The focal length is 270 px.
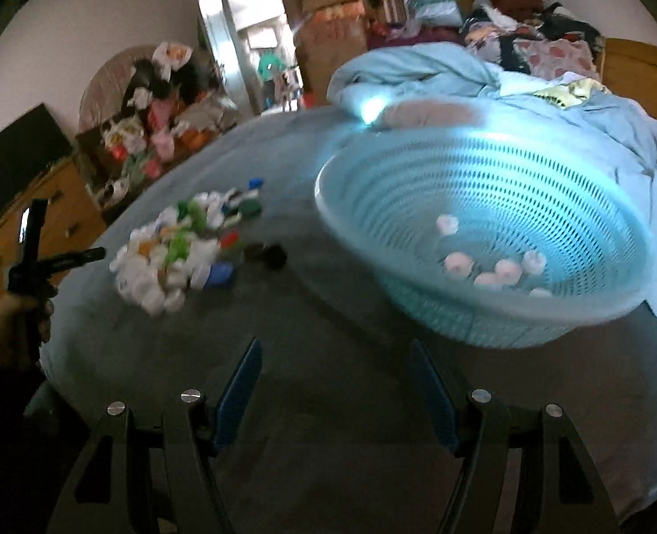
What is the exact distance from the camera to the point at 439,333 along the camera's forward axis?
210 millimetres

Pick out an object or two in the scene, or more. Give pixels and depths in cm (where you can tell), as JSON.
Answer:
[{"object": "cluttered wooden dresser", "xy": [58, 215]}, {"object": "light blue mesh basket", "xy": [509, 184]}, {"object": "blue duvet", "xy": [421, 69], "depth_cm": 73.8}]

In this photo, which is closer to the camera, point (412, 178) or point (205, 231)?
point (412, 178)

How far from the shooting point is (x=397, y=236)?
1.094 ft

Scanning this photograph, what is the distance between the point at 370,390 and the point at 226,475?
0.136 meters

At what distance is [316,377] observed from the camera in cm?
21.2

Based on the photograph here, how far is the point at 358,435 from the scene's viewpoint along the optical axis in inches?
6.71

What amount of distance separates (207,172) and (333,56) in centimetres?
127.3

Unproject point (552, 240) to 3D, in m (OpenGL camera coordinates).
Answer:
(0.291, 0.036, -0.265)

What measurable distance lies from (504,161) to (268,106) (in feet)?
15.778

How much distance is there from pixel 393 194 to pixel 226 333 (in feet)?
0.871

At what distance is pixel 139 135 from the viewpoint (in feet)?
4.132

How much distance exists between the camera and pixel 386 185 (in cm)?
33.9

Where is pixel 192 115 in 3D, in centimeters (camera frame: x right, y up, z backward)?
(-93.2, 103.6, -149.4)

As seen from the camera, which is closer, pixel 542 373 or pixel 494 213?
pixel 542 373

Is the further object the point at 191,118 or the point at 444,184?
the point at 191,118

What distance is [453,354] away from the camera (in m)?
0.202

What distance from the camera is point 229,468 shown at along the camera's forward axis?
0.160m
